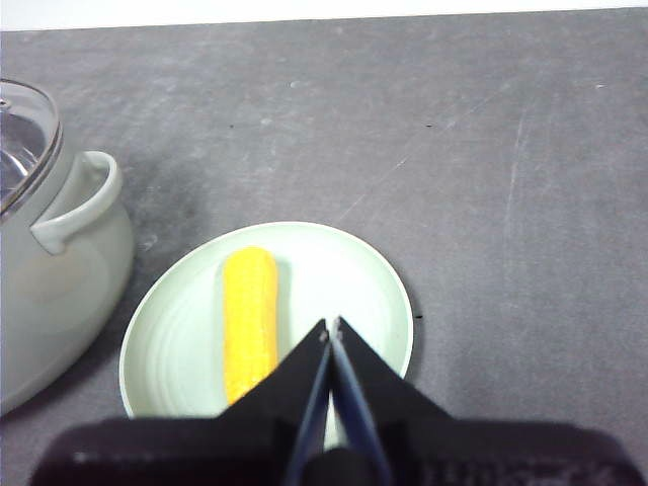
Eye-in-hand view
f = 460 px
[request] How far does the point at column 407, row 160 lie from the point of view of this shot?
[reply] 0.462 m
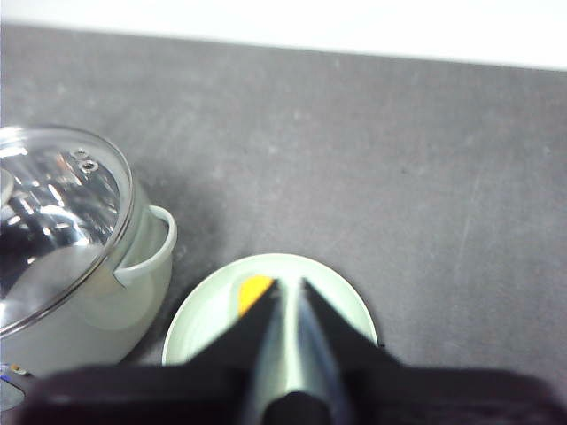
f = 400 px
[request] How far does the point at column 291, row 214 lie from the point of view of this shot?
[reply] 0.507 m
